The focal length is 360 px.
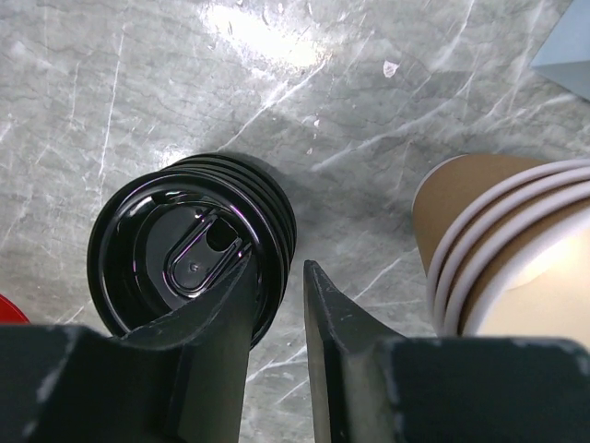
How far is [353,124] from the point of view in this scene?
199 mm

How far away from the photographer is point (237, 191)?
153 millimetres

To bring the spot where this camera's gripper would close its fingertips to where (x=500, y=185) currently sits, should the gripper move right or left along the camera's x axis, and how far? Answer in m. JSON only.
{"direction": "right", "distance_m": 0.071}

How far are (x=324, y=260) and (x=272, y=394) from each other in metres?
0.12

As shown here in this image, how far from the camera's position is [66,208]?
0.769 feet

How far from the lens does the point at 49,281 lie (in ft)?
0.84

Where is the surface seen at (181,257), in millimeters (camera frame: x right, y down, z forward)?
(-54, 16, 173)

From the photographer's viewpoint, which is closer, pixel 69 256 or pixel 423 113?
pixel 423 113

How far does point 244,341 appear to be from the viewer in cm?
11.9

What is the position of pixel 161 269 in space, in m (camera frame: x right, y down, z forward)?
(-0.067, 0.023, 0.183)

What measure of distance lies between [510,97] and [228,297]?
7.12 inches

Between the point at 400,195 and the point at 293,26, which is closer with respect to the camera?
the point at 293,26

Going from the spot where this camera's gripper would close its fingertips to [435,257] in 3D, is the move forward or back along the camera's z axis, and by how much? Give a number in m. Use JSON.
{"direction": "back", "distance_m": 0.026}

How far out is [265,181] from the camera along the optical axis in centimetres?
18.7

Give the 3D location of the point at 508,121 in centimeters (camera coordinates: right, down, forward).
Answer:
(11.5, -5.5, 19.2)

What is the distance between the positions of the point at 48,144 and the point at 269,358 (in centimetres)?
20.3

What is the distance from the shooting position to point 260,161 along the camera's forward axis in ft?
0.69

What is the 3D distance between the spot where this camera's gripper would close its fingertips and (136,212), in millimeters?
70

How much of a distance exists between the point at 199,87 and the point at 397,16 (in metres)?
0.11

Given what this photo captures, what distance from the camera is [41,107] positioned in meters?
0.21

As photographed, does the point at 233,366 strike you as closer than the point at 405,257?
Yes

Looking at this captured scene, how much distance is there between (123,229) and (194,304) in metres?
0.09

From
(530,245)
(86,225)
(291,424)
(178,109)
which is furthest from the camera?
(291,424)

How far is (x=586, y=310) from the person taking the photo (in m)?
0.14

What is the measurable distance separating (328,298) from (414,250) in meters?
0.14

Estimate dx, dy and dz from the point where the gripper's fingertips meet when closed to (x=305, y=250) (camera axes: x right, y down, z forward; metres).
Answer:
(0.013, -0.001, 0.080)

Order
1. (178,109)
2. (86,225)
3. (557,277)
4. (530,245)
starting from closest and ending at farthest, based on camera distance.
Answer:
(530,245), (557,277), (178,109), (86,225)
